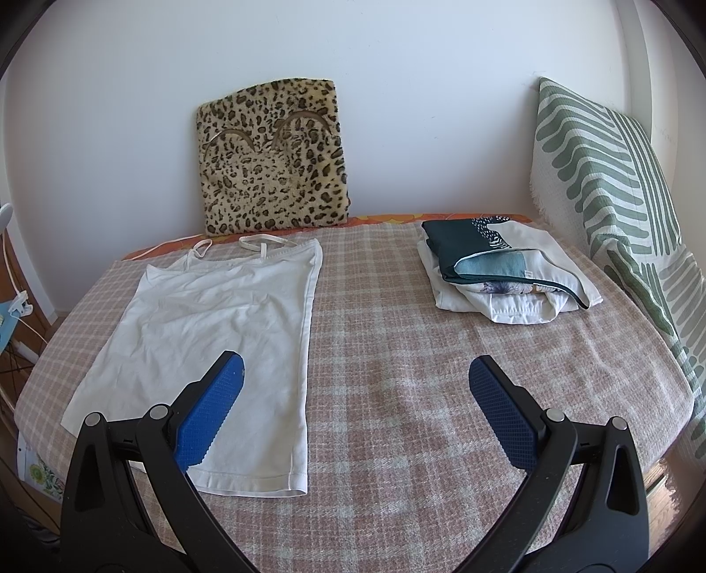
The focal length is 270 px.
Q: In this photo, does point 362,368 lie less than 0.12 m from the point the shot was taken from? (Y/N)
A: N.
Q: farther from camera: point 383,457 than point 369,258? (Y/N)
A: N.
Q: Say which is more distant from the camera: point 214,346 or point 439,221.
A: Point 439,221 is farther.
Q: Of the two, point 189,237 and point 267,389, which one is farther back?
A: Point 189,237, by depth.
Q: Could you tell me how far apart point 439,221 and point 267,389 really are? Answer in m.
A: Straight line: 0.378 m.
